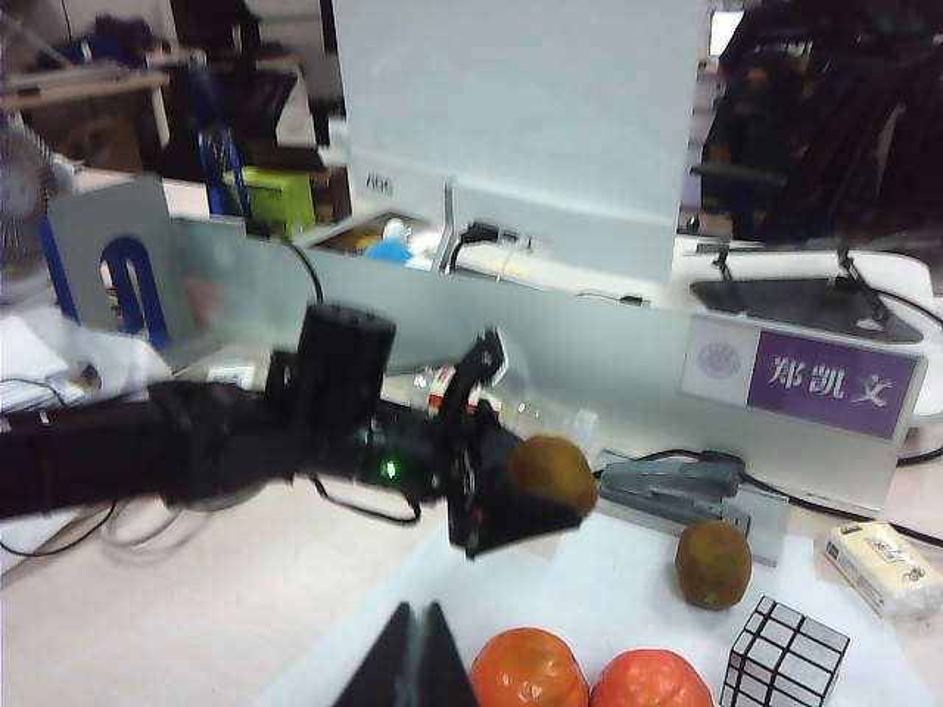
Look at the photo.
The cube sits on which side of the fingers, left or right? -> right
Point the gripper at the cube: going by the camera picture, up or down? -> down
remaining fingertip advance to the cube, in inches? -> 8.2in
